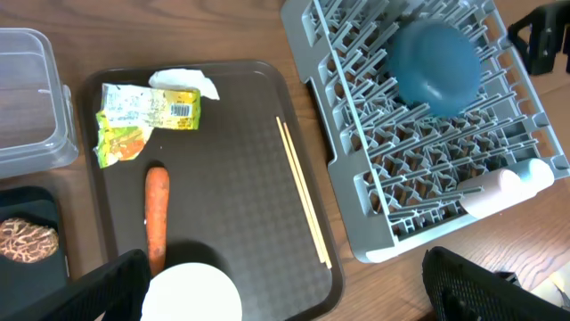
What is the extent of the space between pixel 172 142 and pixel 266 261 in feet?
0.712

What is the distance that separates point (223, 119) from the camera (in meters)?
0.447

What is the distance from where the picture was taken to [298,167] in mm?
469

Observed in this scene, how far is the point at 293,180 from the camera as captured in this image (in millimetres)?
461

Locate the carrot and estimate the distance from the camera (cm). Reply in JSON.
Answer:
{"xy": [156, 218], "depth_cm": 36.0}

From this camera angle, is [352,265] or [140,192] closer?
[140,192]

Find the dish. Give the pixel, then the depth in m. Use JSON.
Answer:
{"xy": [432, 64], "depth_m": 0.501}

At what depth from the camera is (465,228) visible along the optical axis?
571 millimetres

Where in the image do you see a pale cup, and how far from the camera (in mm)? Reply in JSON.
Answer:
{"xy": [499, 188], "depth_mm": 489}

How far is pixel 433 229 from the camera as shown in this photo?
50.1 cm

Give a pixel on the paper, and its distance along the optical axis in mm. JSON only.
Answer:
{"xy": [183, 82], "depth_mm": 416}

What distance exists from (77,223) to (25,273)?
66 mm

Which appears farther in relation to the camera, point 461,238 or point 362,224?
point 461,238

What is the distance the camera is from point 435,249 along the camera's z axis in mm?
91

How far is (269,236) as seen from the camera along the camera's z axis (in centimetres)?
42.5

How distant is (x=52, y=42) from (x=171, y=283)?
0.362 m

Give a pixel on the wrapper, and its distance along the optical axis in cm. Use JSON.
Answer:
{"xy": [143, 120], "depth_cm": 37.8}

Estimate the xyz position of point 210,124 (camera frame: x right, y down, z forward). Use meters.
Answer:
(-0.116, -0.055, 0.437)

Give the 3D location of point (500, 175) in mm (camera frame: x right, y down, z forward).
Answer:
(369, 25, 495)

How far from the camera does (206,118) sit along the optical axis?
43.8 centimetres

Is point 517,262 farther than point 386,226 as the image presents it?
Yes

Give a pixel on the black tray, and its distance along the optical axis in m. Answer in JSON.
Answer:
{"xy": [49, 214], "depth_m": 0.335}

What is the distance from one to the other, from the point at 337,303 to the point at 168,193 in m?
0.285
